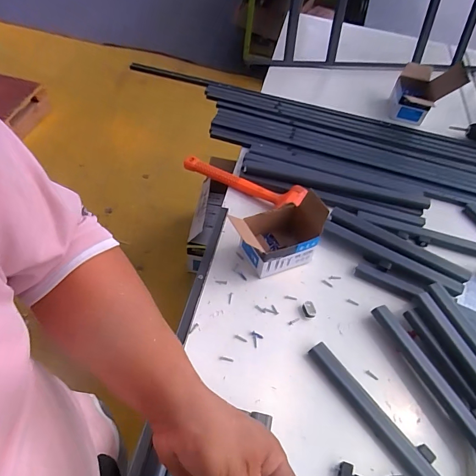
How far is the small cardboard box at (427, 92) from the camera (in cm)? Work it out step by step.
Opposite edges: (394, 120), (461, 62)
True size ≈ 22.8 cm
Size in the image = √((461 − 394)² + (120 − 62)²) = 89 px
Focal length ≈ 360 px
Depth = focal length × true size ÷ size in the image = 360 × 22.8 ÷ 89 = 92.2 cm
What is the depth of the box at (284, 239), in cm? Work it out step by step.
Opposite edges: (239, 244), (328, 215)
True size ≈ 16.1 cm
Size in the image = √((328 − 239)² + (244 − 215)²) = 94 px
Depth = focal length × true size ÷ size in the image = 360 × 16.1 ÷ 94 = 61.7 cm
